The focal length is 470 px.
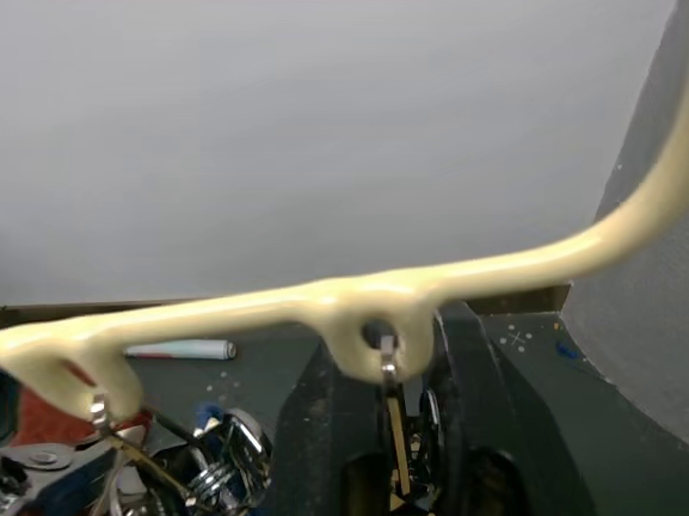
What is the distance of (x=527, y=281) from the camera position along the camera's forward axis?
7.2 centimetres

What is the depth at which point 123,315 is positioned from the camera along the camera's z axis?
0.069 m

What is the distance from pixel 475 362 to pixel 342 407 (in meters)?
0.021

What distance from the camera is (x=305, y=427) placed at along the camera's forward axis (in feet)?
0.206

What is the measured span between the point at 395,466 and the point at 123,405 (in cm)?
4.3

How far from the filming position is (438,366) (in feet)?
0.229

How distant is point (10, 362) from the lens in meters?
0.069

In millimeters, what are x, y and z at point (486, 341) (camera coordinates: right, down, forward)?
(22, 13, 72)

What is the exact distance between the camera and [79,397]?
0.238 ft

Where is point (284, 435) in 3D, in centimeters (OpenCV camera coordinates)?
(-0.8, 2.4, 6.3)

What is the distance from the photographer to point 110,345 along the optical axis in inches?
2.65

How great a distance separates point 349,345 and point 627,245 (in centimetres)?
5.2

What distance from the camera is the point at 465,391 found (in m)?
0.064

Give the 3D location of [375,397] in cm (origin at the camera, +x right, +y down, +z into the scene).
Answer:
(0.4, 2.0, 6.7)

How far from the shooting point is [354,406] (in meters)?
0.065

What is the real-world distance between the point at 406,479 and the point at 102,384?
49 millimetres

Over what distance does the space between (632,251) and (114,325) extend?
0.281ft
